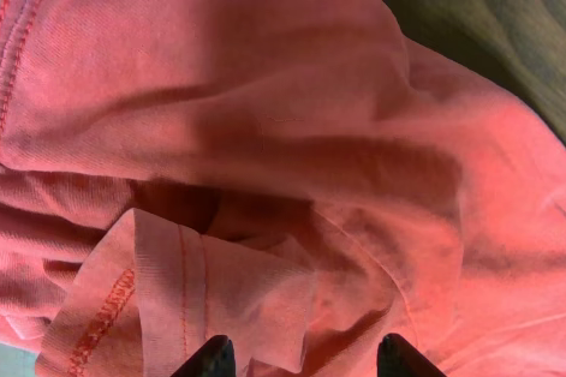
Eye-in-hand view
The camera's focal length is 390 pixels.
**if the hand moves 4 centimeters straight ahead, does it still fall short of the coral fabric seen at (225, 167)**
yes

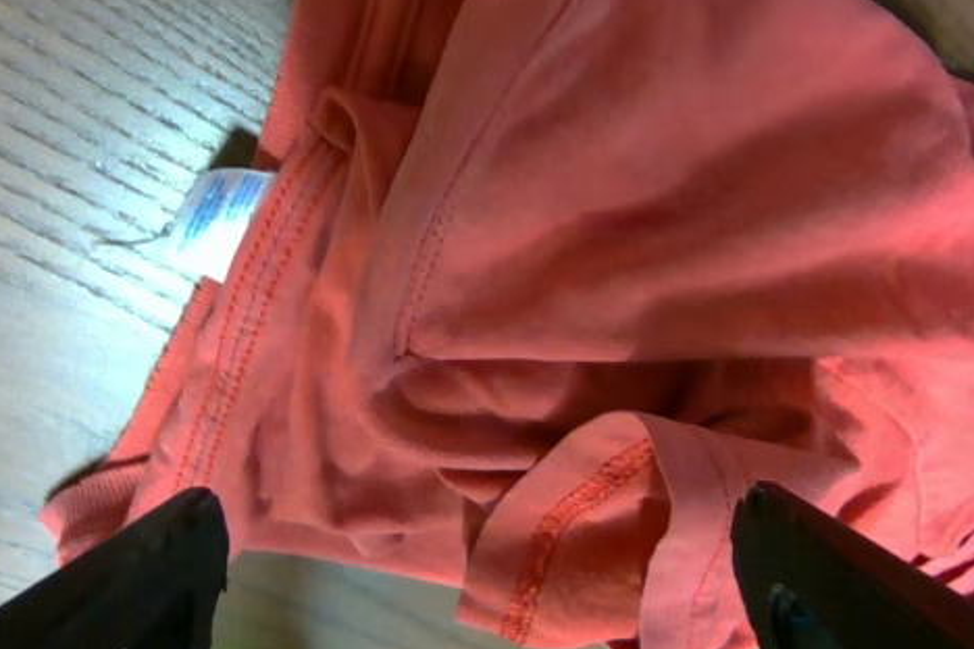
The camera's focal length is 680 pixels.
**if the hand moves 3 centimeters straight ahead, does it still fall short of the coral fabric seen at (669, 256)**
yes

